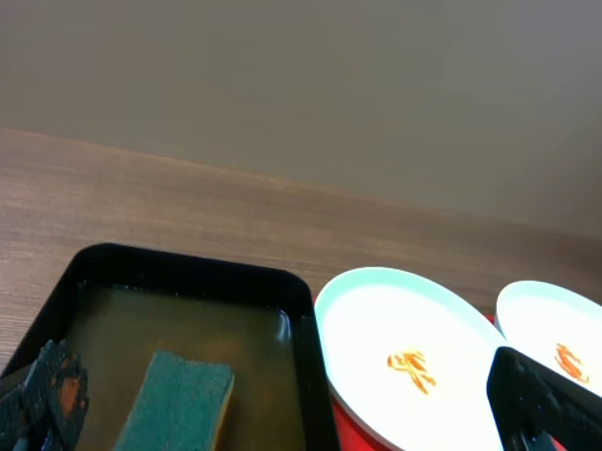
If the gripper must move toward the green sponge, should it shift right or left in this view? Left.
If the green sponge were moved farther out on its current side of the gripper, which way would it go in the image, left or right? Left.
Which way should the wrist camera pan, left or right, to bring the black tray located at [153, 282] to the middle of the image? Left.
